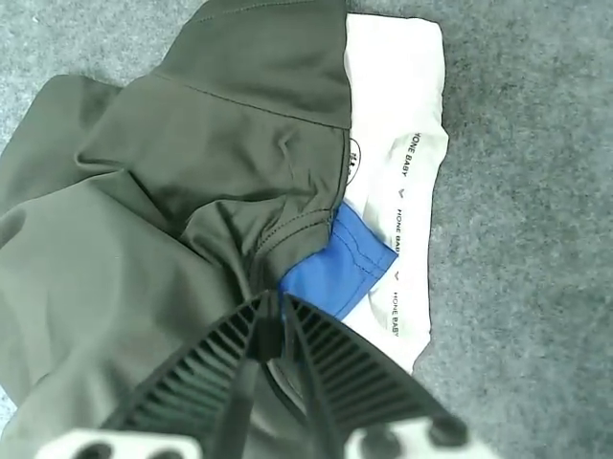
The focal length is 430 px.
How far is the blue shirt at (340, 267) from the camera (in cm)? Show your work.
Real span: about 3.6 cm
Edges: (320, 251), (370, 290)
Span in the image = sqrt((370 - 320)^2 + (290 - 251)^2) = 63 px
Distance from the camera = focal length * real span / span in the image = 430 * 3.6 / 63 = 24.6 cm
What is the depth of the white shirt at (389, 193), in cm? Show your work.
Real span: about 5.1 cm
Edges: (345, 192), (432, 194)
Span in the image = sqrt((432 - 345)^2 + (194 - 192)^2) = 87 px
Distance from the camera = focal length * real span / span in the image = 430 * 5.1 / 87 = 25.2 cm
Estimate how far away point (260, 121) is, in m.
0.248
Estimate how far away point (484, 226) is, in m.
0.252
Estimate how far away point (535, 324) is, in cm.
25.0
